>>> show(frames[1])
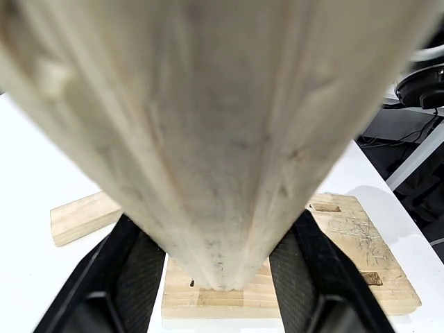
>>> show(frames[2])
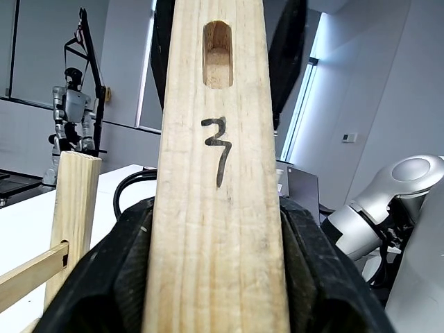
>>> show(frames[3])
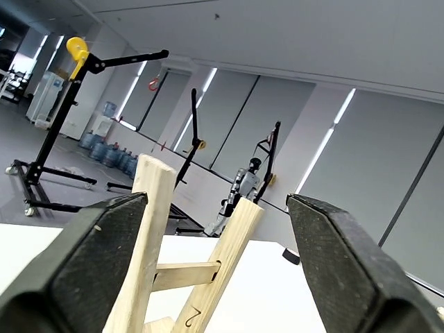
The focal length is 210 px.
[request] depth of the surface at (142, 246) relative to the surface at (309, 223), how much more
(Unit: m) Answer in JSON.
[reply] {"estimate_m": 0.046}
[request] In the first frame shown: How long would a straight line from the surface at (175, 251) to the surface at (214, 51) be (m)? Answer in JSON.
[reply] {"estimate_m": 0.064}
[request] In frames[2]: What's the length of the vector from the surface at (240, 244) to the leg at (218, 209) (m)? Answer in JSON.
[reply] {"estimate_m": 0.013}
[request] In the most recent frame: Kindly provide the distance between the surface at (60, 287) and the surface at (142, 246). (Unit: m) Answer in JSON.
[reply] {"estimate_m": 0.080}
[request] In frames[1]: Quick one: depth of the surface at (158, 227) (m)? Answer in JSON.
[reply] {"estimate_m": 0.063}
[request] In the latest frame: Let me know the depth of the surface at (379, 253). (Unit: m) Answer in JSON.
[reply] {"estimate_m": 0.057}
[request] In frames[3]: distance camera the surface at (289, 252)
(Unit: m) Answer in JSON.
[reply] {"estimate_m": 1.056}
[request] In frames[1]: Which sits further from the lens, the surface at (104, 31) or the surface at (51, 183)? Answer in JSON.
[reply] {"estimate": "surface at (51, 183)"}
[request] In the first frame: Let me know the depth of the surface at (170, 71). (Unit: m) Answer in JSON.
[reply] {"estimate_m": 0.031}
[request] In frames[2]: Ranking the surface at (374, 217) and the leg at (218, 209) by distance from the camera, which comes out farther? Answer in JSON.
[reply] {"estimate": "surface at (374, 217)"}
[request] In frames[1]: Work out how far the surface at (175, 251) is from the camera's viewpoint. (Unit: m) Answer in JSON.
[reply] {"estimate_m": 0.075}
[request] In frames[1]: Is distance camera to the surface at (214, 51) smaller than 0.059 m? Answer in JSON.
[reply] {"estimate": true}
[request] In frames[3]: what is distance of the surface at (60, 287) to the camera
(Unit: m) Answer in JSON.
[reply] {"estimate_m": 0.048}
